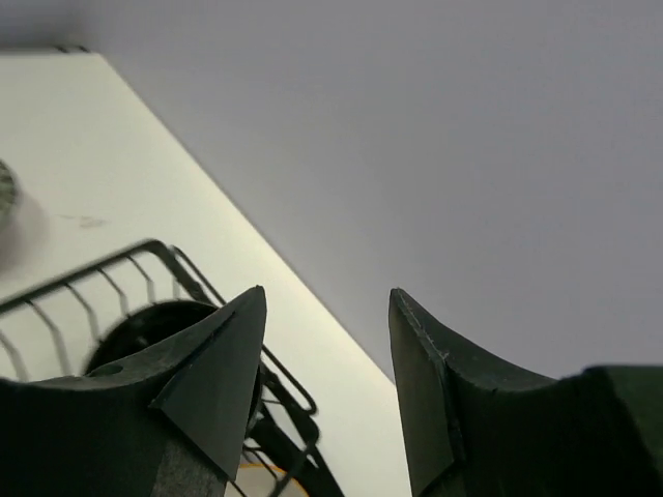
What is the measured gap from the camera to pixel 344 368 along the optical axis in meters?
0.508

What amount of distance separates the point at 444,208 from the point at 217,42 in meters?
0.317

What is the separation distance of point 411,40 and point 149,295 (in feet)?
1.162

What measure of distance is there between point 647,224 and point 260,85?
0.398 meters

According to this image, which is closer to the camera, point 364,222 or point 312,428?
point 312,428

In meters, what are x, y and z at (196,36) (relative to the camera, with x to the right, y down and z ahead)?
(-0.168, -0.245, 0.472)

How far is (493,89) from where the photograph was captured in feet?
1.122

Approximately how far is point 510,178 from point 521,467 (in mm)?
357

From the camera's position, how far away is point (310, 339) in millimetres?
504

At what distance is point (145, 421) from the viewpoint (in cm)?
6.1

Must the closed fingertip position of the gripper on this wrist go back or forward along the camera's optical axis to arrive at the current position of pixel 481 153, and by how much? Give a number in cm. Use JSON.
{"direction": "forward", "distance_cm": 22.0}

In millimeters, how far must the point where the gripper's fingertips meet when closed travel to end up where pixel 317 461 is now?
269

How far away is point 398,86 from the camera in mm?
380

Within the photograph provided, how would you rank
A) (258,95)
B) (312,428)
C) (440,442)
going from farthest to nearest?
(258,95), (312,428), (440,442)

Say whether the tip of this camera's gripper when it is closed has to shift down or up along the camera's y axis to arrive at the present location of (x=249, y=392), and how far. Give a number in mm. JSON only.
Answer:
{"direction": "down", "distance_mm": 26}

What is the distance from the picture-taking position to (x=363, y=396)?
0.501m

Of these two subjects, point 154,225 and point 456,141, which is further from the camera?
point 154,225

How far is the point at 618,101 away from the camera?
30.4cm

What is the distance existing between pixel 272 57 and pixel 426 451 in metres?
0.437

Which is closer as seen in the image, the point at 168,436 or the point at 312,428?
the point at 168,436

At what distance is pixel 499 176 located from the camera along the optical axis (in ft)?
1.209

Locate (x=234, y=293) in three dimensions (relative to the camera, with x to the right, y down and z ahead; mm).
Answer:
(-123, 55, 478)

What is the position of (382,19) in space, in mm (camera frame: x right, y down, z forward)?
(39, -204, 362)

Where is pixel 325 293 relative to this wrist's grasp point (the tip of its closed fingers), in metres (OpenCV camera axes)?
(-0.013, 0.044, 0.389)

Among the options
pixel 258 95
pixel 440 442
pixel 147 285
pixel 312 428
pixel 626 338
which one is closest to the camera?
pixel 440 442

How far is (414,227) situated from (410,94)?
0.134 m

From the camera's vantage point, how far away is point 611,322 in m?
0.373
